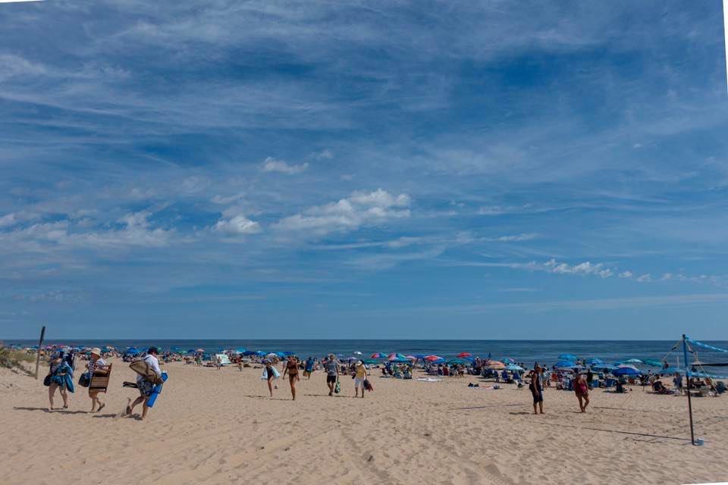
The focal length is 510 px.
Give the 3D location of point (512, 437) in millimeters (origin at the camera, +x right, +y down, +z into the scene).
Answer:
(2623, 3455, 8969)

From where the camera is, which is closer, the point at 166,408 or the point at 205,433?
the point at 205,433

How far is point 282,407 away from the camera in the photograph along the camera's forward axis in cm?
1241

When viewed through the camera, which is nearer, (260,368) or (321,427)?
(321,427)

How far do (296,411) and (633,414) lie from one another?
28.8 feet

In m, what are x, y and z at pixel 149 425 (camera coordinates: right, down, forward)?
(-3.67, 3.13, 8.66)

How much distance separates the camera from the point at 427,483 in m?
5.77

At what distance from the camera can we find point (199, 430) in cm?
840

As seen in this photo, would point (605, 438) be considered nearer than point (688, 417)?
Yes

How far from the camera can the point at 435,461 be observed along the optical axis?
6750 millimetres

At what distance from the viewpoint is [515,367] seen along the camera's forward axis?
97.0 feet

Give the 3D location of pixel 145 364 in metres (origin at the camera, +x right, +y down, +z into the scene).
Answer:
(-3.87, 2.17, 8.99)

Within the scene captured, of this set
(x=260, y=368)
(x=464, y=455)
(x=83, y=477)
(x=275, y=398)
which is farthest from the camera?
(x=260, y=368)

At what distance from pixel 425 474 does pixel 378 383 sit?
1945 cm

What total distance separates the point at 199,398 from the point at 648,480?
11.7 metres

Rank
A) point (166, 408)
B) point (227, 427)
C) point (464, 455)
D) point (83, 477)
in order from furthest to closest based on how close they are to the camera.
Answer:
point (166, 408) → point (227, 427) → point (464, 455) → point (83, 477)

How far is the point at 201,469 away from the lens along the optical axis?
6016 millimetres

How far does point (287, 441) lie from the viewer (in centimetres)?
767

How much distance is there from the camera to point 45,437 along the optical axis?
7.57 metres

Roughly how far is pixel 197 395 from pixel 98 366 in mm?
5783

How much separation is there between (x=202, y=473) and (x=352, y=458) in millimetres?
1944

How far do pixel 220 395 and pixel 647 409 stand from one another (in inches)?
501

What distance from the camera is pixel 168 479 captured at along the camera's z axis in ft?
18.4
